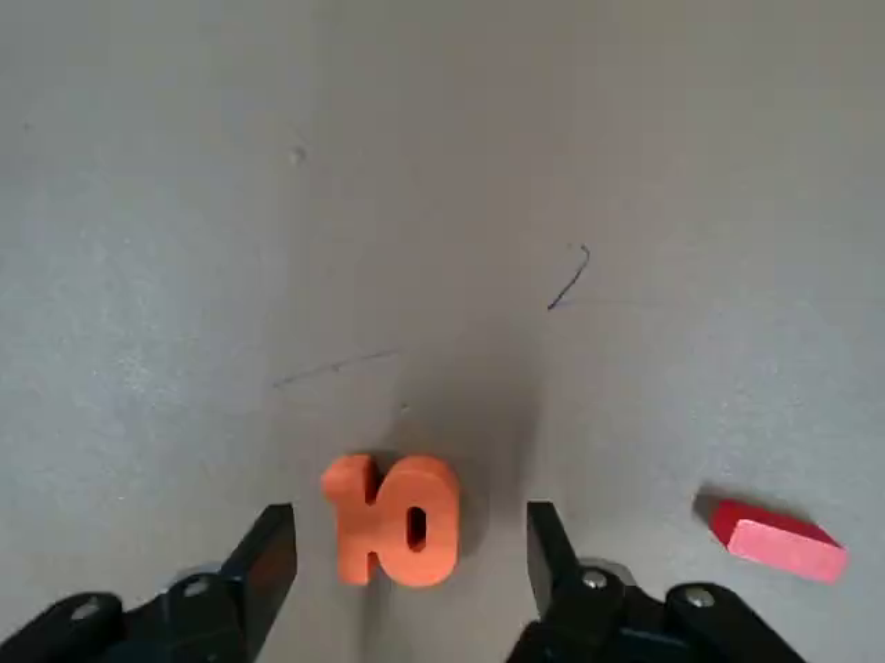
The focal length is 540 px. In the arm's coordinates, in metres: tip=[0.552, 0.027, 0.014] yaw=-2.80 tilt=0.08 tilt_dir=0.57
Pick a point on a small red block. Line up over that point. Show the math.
Small red block: at (781, 542)
Going straight down, the gripper lands at: (415, 521)
Error right in the picture: about 0.103 m
Error up in the picture: about -0.003 m
Picture right, in the arm's axes = (cos(yaw), sin(yaw)) = (cos(-2.80), sin(-2.80)) = (-0.942, -0.335)
Picture up, in the arm's axes = (-sin(yaw), cos(yaw)) = (0.335, -0.942)
Move = error right * picture right + error up * picture up = 0.103 * (-0.942, -0.335) + (-0.003) * (0.335, -0.942) = (-0.098, -0.032) m
New position = tip + move = (0.552, 0.027) + (-0.098, -0.032) = (0.454, -0.005) m
Length of the move = sqrt((-0.098)^2 + (-0.032)^2) = 0.103 m
Lined up already (within 0.02 m)? 0.103 >= 0.02, so no
